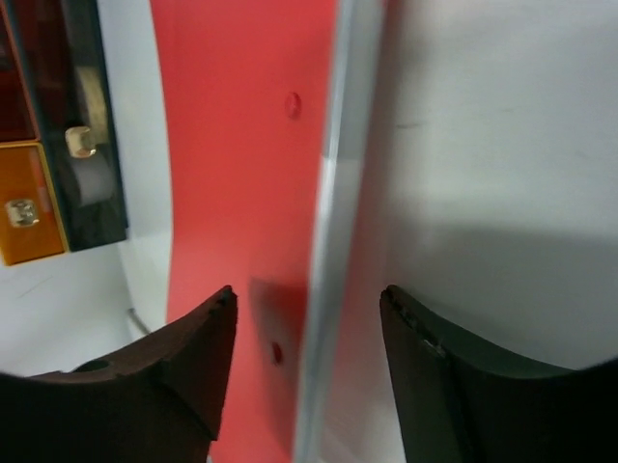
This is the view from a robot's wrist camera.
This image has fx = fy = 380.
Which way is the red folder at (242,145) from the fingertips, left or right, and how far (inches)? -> 1.3 inches to the left to line up with the red folder at (242,145).
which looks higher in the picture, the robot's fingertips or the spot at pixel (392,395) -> The robot's fingertips are higher in the picture.
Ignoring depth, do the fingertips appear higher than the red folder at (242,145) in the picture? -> No.
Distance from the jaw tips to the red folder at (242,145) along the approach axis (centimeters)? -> Around 7.6 centimeters forward.
